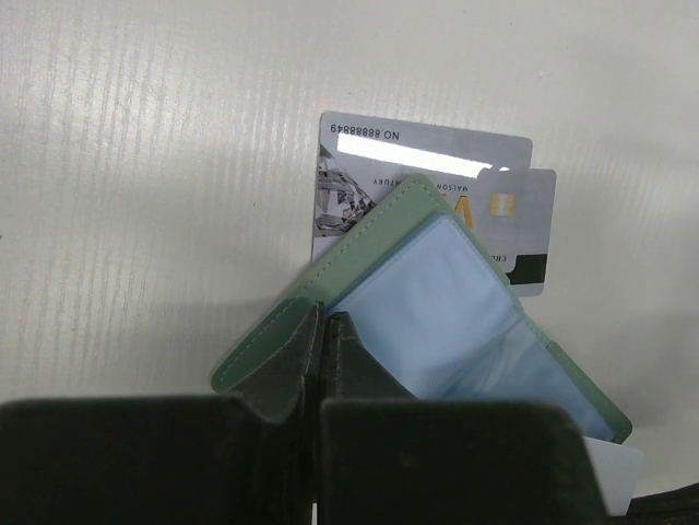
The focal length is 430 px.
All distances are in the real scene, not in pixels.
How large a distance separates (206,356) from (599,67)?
18.7 centimetres

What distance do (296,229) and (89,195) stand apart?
0.203 feet

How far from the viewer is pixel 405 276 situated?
149 mm

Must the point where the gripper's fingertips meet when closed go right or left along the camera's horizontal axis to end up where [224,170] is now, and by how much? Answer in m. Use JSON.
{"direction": "left", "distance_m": 0.034}

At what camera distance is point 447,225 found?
150mm

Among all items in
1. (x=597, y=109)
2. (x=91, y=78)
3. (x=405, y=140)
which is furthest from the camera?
(x=597, y=109)

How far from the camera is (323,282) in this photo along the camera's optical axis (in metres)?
0.145

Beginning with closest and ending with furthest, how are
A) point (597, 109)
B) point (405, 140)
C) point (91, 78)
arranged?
point (91, 78) → point (405, 140) → point (597, 109)

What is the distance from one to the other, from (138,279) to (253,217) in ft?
0.133

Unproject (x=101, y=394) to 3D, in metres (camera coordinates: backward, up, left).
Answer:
(-0.135, -0.040, 0.080)

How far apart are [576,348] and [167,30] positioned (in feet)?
0.670

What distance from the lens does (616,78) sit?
0.572ft

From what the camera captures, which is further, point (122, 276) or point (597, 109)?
point (597, 109)

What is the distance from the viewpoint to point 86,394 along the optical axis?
0.134 metres

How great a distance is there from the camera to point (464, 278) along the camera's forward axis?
0.156 metres

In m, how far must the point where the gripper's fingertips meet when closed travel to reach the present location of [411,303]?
0.028

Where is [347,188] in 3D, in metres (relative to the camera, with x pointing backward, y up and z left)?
(-0.147, 0.027, 0.002)

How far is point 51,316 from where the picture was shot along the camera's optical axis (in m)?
0.126

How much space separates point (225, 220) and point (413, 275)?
0.066 m

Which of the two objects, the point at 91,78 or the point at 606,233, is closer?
the point at 91,78

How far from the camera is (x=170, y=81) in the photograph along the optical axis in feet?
0.406

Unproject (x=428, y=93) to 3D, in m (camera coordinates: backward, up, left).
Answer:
(-0.150, 0.061, -0.027)

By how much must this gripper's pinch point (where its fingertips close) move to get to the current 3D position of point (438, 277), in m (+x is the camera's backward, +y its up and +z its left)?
(-0.004, 0.015, -0.037)

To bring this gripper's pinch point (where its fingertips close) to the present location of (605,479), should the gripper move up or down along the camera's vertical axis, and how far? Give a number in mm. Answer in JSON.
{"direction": "down", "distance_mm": 48}

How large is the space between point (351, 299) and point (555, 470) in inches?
4.60

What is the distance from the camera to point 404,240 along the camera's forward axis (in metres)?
0.148

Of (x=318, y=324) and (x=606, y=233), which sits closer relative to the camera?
(x=318, y=324)
